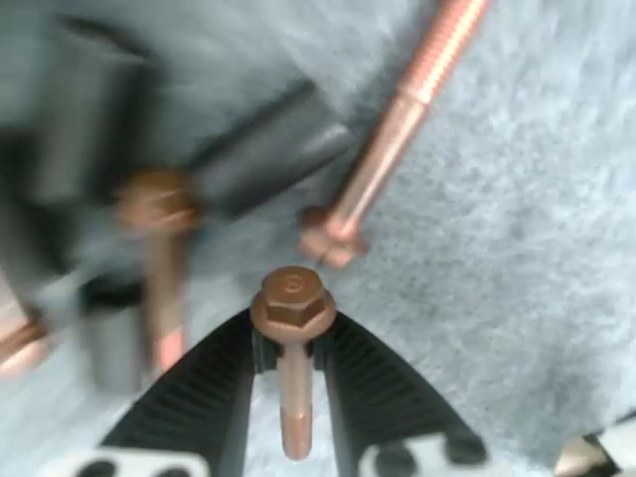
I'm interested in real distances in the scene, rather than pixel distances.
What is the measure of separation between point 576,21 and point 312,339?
9.9 cm

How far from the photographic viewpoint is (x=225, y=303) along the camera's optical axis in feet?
0.445

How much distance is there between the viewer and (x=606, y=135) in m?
0.125

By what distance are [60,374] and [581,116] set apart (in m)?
0.169

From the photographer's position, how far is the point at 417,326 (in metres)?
0.153

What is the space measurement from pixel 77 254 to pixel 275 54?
0.241ft

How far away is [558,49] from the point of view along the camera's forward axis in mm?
109

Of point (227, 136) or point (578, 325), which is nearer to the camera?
point (227, 136)

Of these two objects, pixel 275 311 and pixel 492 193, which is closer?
pixel 275 311

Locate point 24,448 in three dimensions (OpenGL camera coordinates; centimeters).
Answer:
(-10.2, -7.3, -15.6)

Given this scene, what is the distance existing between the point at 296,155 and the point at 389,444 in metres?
0.060

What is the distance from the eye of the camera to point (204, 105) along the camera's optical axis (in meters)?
0.103

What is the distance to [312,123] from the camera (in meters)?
0.094

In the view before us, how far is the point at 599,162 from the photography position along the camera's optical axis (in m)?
0.129

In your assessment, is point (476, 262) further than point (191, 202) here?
Yes

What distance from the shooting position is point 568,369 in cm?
17.6

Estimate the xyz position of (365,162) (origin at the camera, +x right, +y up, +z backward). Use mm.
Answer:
(12, 18, -107)
